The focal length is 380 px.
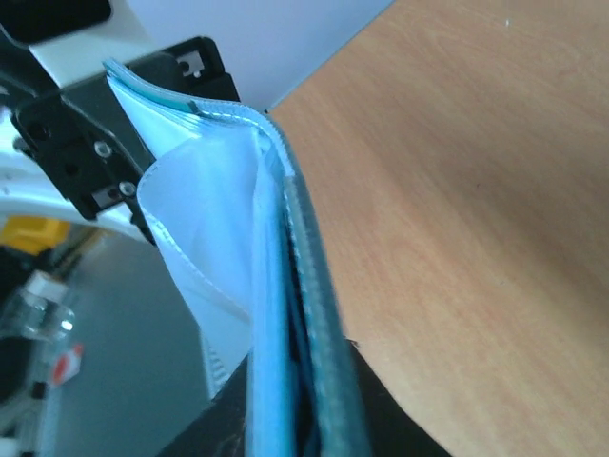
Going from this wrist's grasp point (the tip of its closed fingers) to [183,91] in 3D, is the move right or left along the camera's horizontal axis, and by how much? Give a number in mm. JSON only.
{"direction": "left", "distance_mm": 51}

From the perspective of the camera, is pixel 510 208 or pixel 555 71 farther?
pixel 555 71

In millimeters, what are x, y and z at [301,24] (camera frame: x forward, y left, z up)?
(630, 1, 341)

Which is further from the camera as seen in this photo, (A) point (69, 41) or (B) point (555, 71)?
(B) point (555, 71)

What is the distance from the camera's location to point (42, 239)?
0.77m

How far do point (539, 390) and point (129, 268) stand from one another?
25.15 inches

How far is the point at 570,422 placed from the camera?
0.825 feet

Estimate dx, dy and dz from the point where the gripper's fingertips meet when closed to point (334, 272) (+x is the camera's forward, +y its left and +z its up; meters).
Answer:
(0.323, -0.036, -0.019)

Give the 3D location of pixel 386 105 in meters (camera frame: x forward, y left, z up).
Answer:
(0.486, -0.111, 0.157)

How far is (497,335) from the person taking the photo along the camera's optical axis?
0.30m

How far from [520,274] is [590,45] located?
243mm

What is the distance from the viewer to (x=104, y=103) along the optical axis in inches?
5.73

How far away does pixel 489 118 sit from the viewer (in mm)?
389

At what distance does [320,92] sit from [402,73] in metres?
0.14

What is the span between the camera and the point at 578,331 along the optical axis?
27.0 cm

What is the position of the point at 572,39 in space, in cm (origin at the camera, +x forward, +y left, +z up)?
(37.4, -27.3, 18.8)

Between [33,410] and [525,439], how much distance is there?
76.8 centimetres

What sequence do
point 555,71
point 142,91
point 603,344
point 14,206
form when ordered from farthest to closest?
point 14,206, point 555,71, point 603,344, point 142,91

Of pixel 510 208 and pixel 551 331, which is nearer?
pixel 551 331

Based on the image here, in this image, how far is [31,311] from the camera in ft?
2.26

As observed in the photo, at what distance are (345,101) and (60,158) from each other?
0.43 meters

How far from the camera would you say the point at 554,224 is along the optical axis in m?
0.31

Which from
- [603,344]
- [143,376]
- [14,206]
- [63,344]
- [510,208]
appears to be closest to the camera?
[603,344]

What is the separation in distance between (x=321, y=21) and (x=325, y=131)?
0.24 meters

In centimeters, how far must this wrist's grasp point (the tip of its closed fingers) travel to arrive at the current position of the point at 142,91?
10.8

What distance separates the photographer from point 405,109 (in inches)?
18.23

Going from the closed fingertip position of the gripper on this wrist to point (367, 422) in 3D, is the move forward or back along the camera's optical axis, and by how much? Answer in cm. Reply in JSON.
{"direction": "back", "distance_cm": 3.9}
